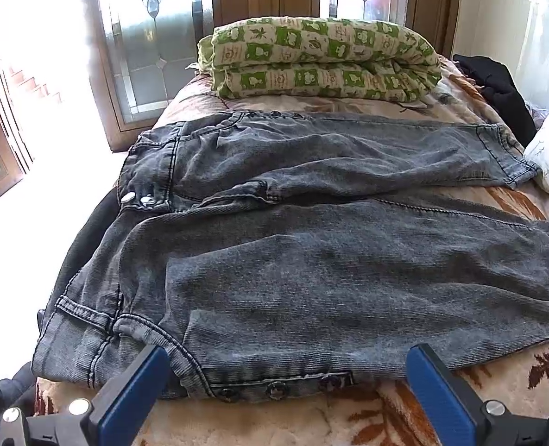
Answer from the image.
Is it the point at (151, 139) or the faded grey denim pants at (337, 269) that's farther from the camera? point at (151, 139)
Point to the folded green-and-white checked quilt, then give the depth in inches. (323, 61), 18.4 inches
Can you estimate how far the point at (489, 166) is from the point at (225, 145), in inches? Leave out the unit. 15.4
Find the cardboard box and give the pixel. Not in view.
